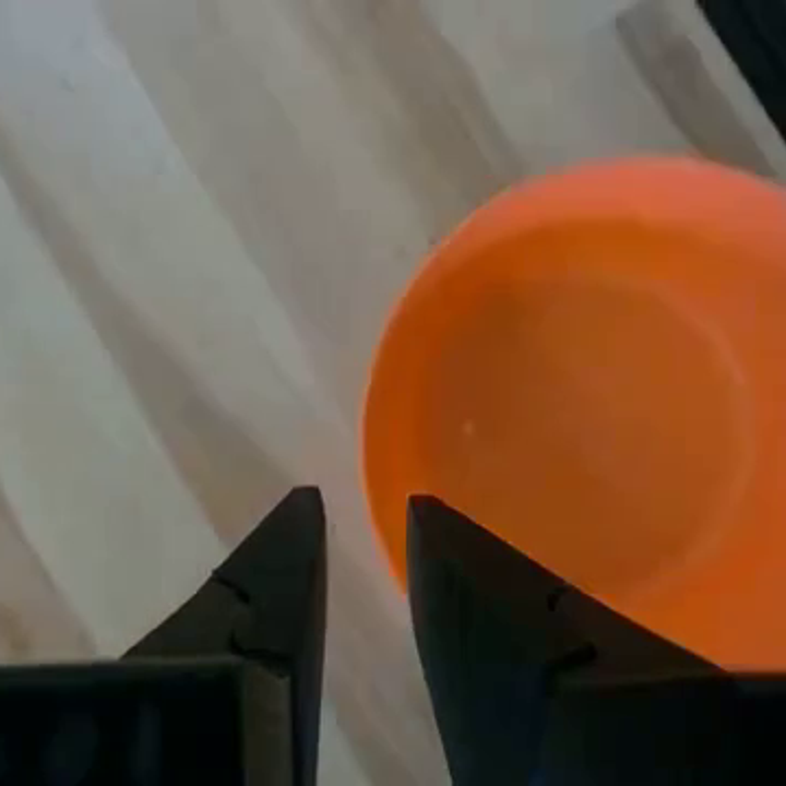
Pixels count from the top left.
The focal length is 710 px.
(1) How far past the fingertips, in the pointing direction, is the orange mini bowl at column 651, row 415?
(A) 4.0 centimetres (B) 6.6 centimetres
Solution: B
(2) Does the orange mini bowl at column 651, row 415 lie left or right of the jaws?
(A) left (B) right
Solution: B
